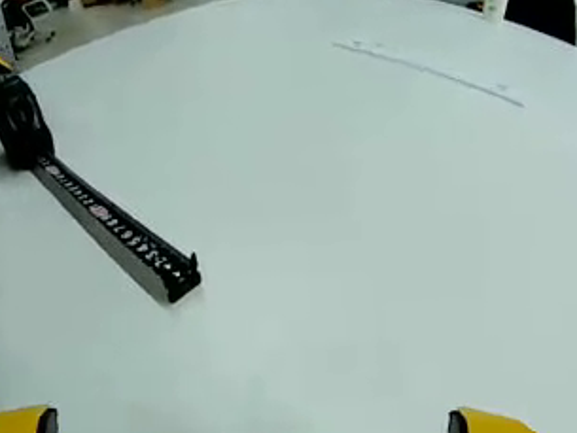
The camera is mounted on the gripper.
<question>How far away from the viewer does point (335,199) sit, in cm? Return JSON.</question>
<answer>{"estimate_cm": 29.4}</answer>
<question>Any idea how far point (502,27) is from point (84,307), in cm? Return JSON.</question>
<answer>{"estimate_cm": 88.9}</answer>
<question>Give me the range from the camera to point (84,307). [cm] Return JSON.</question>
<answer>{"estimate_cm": 22.1}</answer>
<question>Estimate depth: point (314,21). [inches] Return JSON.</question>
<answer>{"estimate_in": 24.9}</answer>
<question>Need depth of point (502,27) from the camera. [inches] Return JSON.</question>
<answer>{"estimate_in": 27.7}</answer>
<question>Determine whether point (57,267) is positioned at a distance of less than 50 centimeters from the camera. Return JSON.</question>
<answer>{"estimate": true}</answer>
